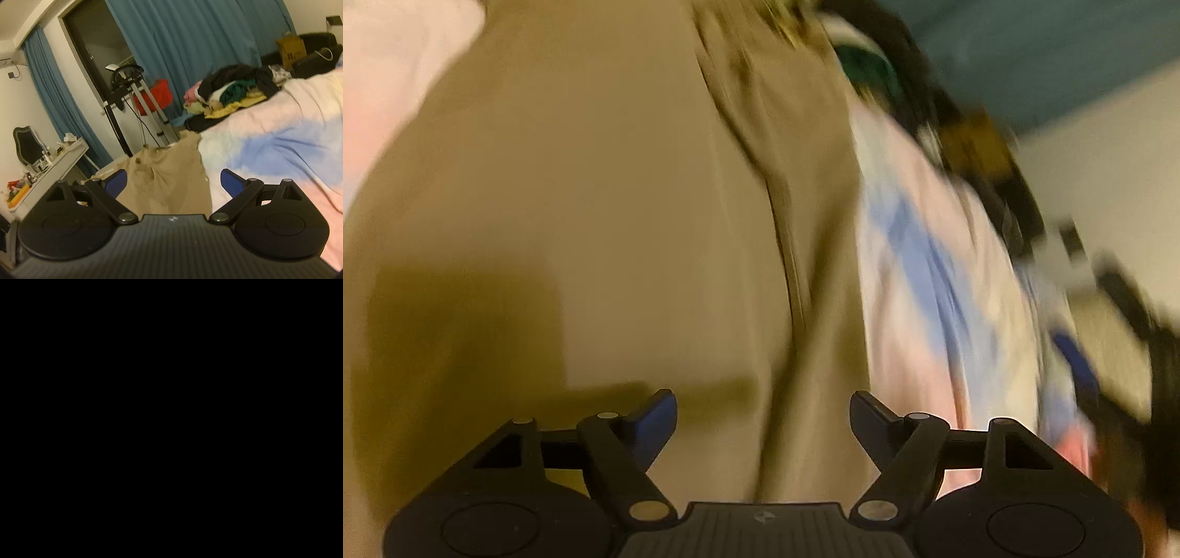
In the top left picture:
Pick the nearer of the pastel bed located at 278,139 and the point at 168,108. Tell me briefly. Looks like the pastel bed located at 278,139.
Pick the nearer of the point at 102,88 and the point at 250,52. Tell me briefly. Looks like the point at 250,52.
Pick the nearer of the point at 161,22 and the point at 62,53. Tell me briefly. Looks like the point at 161,22.
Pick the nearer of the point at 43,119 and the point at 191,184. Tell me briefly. Looks like the point at 191,184.
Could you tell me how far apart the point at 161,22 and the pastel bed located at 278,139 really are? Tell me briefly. Approximately 4.6ft.
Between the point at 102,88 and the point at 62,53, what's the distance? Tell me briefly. ~2.4ft
